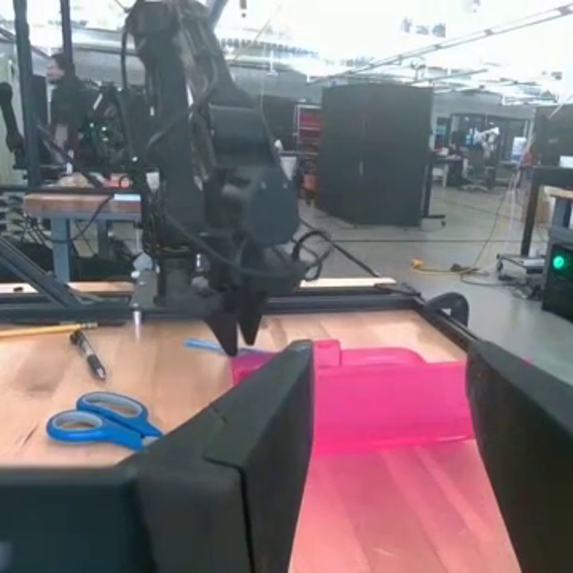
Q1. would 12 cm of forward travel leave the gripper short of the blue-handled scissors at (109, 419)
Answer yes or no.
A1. Yes

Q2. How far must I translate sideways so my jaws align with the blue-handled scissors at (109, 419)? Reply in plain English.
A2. My estimate is 21.5 cm left.

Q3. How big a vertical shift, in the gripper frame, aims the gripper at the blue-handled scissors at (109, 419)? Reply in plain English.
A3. Roughly 21.0 cm down.

